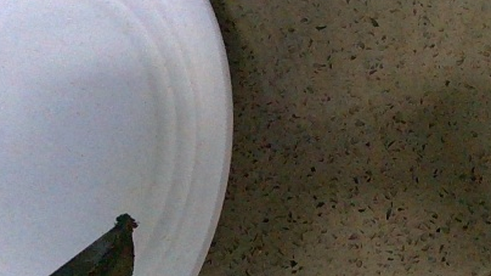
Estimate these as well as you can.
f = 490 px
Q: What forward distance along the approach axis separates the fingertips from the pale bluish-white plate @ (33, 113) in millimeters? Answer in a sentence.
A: Only counting the approach direction, the pale bluish-white plate @ (33, 113) is forward of the fingertip plane by 92 mm.
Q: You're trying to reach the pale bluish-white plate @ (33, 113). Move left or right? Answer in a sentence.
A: Aligning the TCP with the pale bluish-white plate @ (33, 113) requires a shift to the left.
